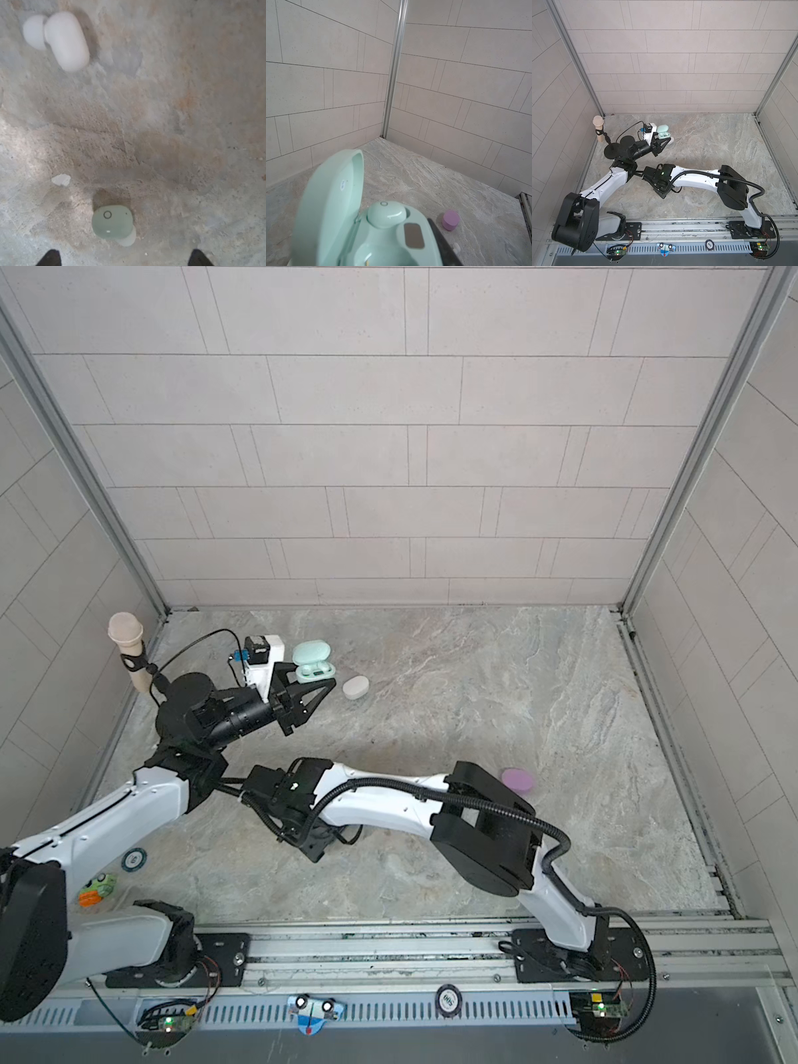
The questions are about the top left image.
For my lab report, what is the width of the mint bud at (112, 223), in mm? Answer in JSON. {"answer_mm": 24}
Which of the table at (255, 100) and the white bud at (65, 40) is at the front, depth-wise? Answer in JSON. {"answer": "white bud"}
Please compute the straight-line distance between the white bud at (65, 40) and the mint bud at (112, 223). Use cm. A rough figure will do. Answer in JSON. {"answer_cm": 9}
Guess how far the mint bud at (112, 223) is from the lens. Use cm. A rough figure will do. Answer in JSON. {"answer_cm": 12}
